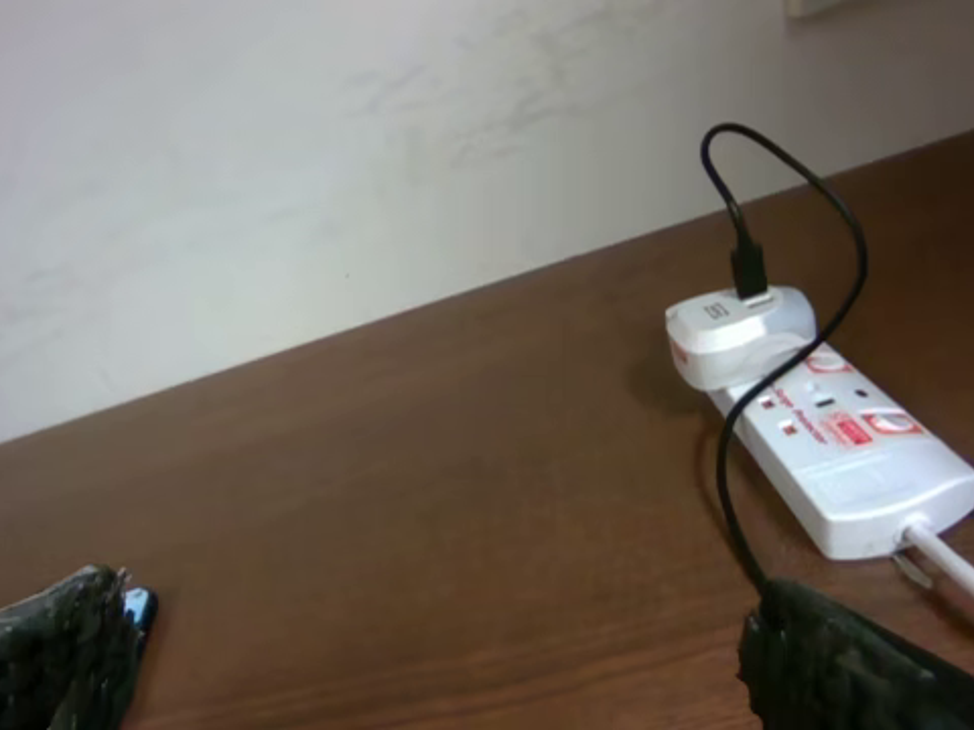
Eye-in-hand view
Measured along the approach axis, the fingertips are short of the socket located at (847, 447) by 173 mm.
The lateral correction needed for the socket located at (847, 447) is to the right.
